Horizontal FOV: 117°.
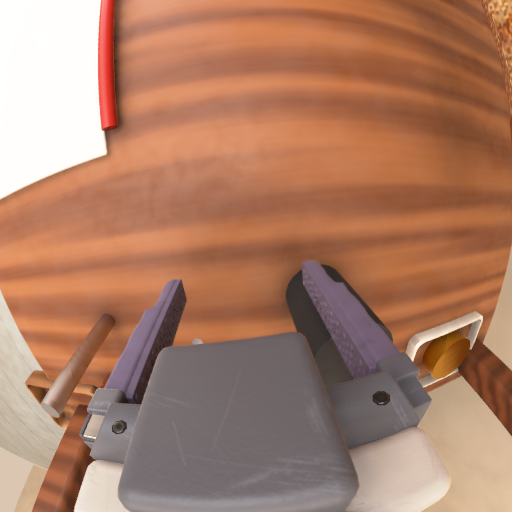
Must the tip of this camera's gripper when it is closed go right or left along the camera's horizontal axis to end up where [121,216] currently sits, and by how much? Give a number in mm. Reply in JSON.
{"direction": "left", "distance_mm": 102}

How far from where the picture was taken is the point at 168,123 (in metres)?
0.165

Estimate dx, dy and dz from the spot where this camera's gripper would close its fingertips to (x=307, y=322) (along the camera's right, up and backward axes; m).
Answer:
(0.043, -0.026, 0.009)

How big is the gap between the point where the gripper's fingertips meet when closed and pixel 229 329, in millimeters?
82

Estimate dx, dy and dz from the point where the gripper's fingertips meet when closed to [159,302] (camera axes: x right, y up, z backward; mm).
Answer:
(-46, -9, 34)

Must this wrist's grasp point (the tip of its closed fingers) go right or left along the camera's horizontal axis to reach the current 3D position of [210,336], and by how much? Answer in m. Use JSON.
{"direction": "left", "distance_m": 0.035}

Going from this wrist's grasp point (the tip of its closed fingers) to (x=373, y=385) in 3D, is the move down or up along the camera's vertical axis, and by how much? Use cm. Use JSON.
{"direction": "down", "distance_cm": 1.6}

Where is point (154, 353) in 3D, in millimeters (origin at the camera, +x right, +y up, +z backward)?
(-44, -42, -97)

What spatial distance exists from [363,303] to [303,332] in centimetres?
4.4

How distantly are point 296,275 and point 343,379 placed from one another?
0.315 ft

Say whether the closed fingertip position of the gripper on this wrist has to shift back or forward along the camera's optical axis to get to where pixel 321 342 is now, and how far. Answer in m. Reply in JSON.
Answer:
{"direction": "back", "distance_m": 0.034}

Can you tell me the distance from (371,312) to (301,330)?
0.048m

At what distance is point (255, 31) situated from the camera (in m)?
0.142

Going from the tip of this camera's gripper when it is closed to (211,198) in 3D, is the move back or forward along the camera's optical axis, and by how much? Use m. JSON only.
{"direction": "forward", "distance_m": 0.020}

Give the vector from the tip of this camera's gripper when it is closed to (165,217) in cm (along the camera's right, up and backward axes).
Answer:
(-6.3, 4.8, -2.2)

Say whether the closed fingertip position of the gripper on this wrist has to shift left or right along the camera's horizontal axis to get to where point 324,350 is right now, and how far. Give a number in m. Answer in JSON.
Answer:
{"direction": "right", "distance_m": 0.048}

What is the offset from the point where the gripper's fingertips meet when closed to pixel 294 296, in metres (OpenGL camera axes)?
(0.039, -0.015, -0.027)

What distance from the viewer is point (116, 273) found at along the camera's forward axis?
0.663 ft

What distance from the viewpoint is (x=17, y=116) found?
13.5 cm

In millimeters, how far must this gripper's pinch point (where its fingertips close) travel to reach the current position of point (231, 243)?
44
